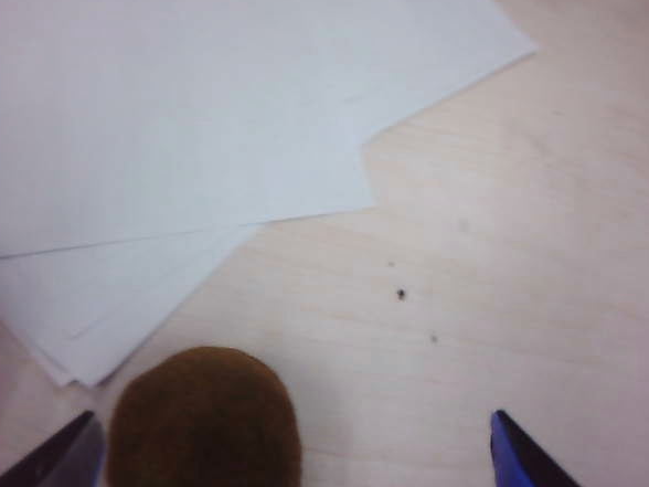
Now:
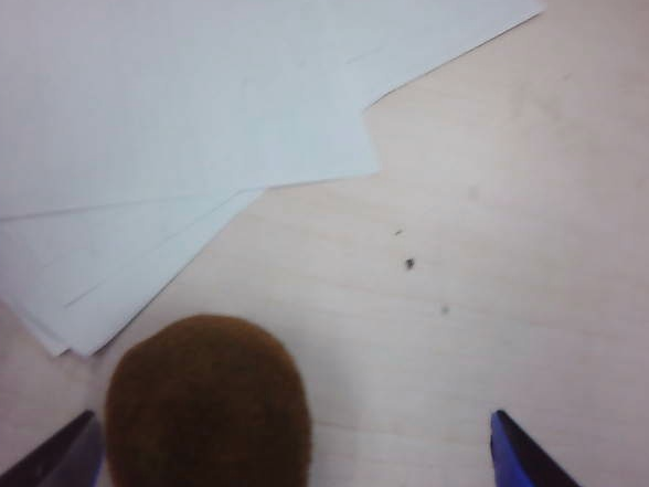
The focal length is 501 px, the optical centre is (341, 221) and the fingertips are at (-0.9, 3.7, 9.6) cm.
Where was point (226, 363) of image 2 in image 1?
[223, 393]
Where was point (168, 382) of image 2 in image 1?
[167, 411]
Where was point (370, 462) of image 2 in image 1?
out of view
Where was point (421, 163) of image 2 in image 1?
[413, 198]
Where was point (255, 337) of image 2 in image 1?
[250, 368]
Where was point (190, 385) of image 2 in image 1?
[188, 414]
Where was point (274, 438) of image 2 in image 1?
[266, 464]
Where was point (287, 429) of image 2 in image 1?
[279, 455]
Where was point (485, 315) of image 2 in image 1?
[475, 343]
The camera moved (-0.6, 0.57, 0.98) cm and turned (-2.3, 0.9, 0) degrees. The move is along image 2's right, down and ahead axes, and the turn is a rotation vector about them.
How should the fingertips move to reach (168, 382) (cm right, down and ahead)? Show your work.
In image 1: (167, 411)
Lens distortion: small
Without the rotation = (167, 411) rotated by (2.3, -0.9, 0) degrees = (161, 389)
Disparity in x = 161 − 168 = -7 px, too small to triangulate
Estimated depth ≈ 13.5 cm
Right of the camera = (x − centre x) × depth / focal length = (168 − 341) × 13.5 / 501 = -4.7 cm
Down from the camera = (y − centre y) × depth / focal length = (382 − 221) × 13.5 / 501 = 4.3 cm
From the fingertips = (right, down, depth) − fingertips = (-4.7, 4.3, 13.5) − (-0.9, 3.7, 9.6) = (-3.8, 0.6, 3.9) cm
Between the fingers? no
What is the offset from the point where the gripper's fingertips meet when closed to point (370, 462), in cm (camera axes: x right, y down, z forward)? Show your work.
In image 1: out of view, so can't triangulate
Estimated depth ≈ 17.9 cm
Right of the camera = (x − centre x) × depth / focal length = (370 − 341) × 17.9 / 501 = 1.0 cm
Down from the camera = (y − centre y) × depth / focal length = (462 − 221) × 17.9 / 501 = 8.6 cm
From the fingertips = (right, down, depth) − fingertips = (1.0, 8.6, 17.9) − (-0.9, 3.7, 9.6) = (1.9, 4.9, 8.3) cm
Between the fingers? no
